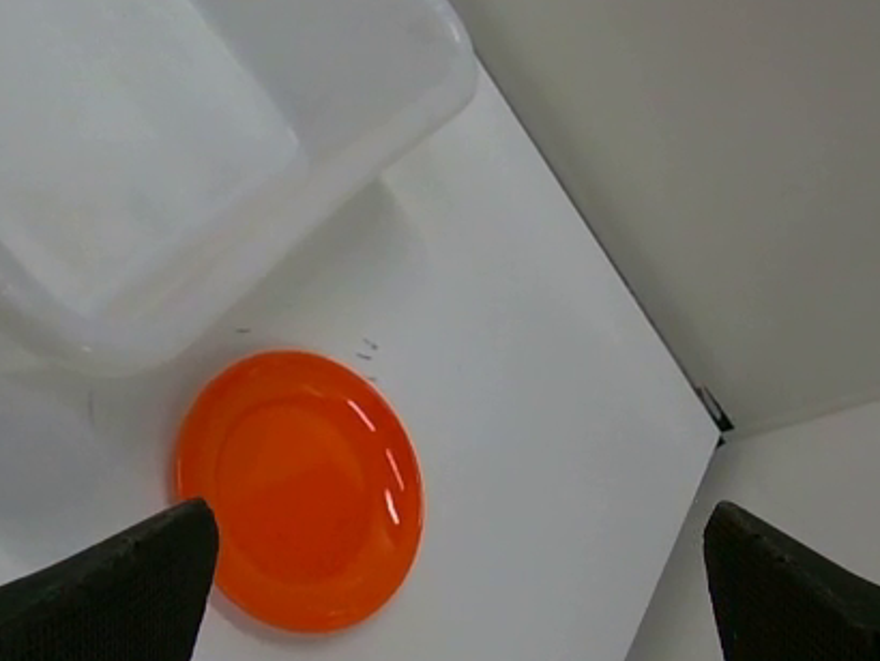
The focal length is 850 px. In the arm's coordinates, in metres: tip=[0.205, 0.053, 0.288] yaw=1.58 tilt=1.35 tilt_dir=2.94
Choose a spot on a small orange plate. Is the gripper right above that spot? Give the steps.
Small orange plate: at (297, 456)
Spot straight below the gripper: (8, 648)
Gap right in the image: about 0.120 m
Gap up in the image: about 0.111 m
Image right, in the arm's axes = (cos(yaw), sin(yaw)) = (cos(1.58), sin(1.58)) = (-0.009, 1.000)
Image up, in the arm's axes = (-sin(yaw), cos(yaw)) = (-1.000, -0.009)
Move = gap right * image right + gap up * image up = 0.120 * (-0.009, 1.000) + 0.111 * (-1.000, -0.009) = (-0.112, 0.119) m
Goal = tip + move = (0.205, 0.053) + (-0.112, 0.119) = (0.093, 0.172) m
Distance to move = sqrt((-0.112)^2 + 0.119^2) = 0.163 m
Lined up (within 0.02 m)? 0.163 >= 0.02, so no
